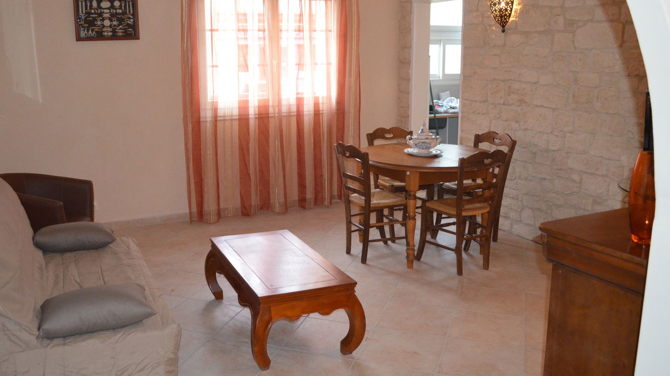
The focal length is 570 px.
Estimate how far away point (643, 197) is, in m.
1.692
